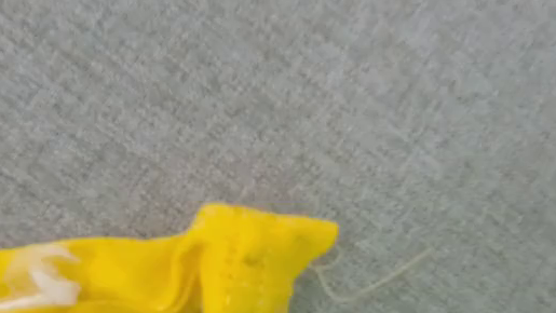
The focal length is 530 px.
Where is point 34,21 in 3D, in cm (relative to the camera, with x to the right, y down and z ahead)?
(-4.5, -2.5, 10.4)

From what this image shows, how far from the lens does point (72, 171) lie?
100mm

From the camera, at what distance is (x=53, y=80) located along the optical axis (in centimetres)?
10.3

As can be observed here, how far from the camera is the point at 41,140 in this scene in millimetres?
100

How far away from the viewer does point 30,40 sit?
4.07 inches

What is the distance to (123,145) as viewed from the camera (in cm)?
10.3

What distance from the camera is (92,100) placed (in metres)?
0.103

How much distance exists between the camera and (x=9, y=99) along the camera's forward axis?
10.1 cm

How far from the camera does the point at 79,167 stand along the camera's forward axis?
0.100m

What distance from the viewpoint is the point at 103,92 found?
4.08 inches

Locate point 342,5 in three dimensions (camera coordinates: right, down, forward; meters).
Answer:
(0.012, -0.029, 0.115)

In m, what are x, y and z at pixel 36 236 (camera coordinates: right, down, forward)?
(-0.045, 0.014, 0.097)
